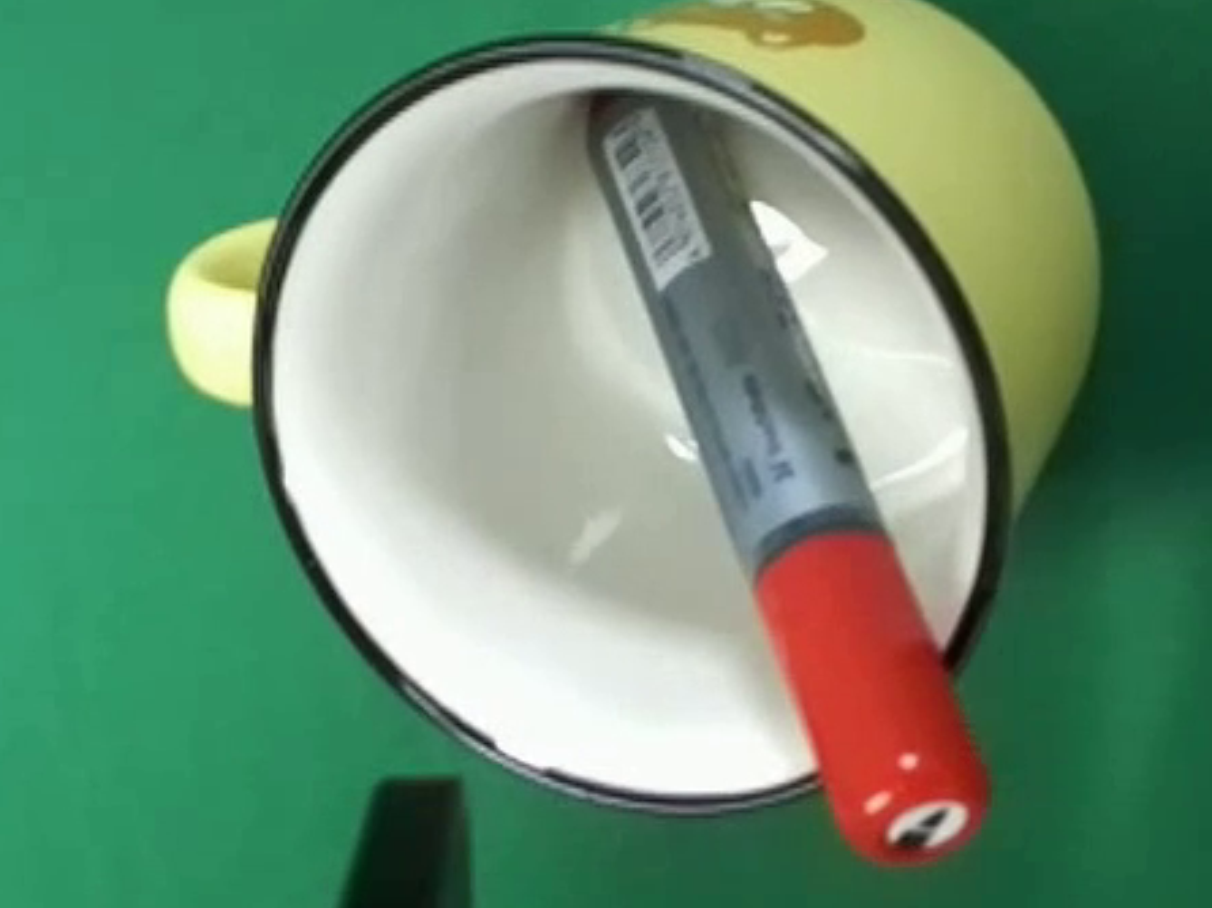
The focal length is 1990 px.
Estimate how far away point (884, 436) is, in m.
0.300
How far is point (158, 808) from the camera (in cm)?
41.8
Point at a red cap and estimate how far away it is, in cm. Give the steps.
Pixel: (832, 594)
Edge pixels: (812, 536), (932, 857)
Size in the image = sqrt((932 - 812)**2 + (857 - 536)**2) = 343 px
Physical size ~ 3.9 cm
Distance from the camera = focal length * physical size / size in the image = 1990 * 3.9 / 343 = 22.6 cm
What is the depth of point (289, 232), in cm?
23.7
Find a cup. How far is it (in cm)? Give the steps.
Pixel: (408, 316)
Edge pixels: (354, 641), (1025, 82)
Size in the image = sqrt((1025 - 354)**2 + (641 - 82)**2) = 873 px
Physical size ~ 11.5 cm
Distance from the camera = focal length * physical size / size in the image = 1990 * 11.5 / 873 = 26.2 cm
